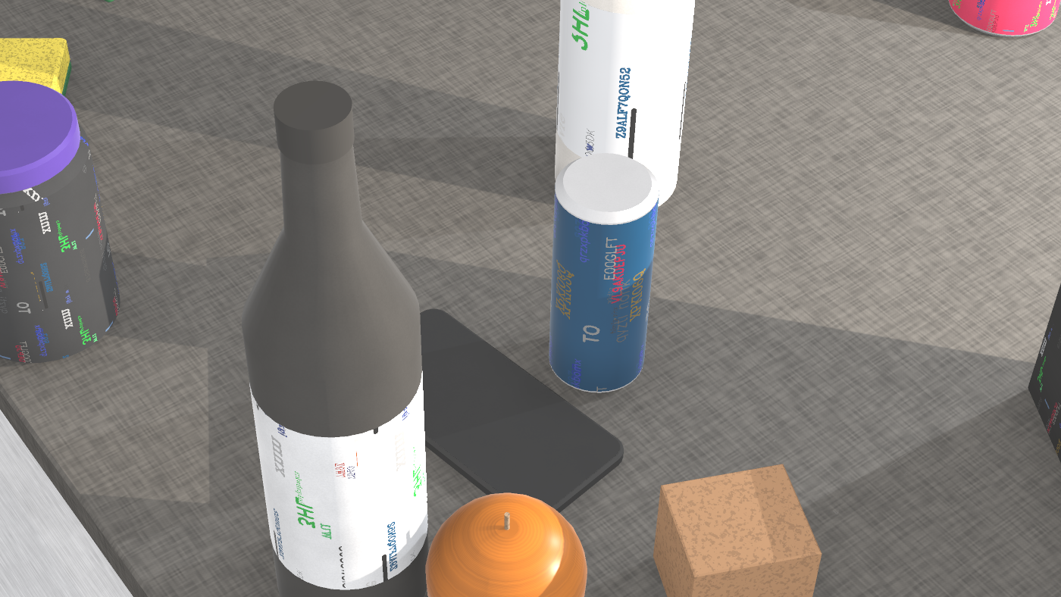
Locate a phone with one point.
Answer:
(505, 420)

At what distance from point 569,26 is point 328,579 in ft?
1.158

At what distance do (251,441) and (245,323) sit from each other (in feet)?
0.703

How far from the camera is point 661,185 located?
3.590 ft

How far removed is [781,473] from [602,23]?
0.277 meters

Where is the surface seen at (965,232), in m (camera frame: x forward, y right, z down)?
(1.094, 0.262, -0.040)

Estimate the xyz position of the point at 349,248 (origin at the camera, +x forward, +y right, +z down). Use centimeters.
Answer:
(73.3, -7.3, -2.0)

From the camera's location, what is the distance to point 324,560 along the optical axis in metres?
0.838

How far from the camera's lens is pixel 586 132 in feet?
3.477

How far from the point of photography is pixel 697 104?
1175 mm

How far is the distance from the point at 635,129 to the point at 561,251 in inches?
5.75

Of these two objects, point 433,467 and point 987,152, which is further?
point 987,152

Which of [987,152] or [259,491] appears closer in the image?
[259,491]

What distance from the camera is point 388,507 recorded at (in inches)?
32.32

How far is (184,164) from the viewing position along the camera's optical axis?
1.125m

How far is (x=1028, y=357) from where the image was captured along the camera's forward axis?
3.352 ft

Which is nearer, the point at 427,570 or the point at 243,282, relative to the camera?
the point at 427,570

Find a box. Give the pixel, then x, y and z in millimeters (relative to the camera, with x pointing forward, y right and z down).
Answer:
(735, 537), at (856, 97, 113)

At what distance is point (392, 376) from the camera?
2.509 ft
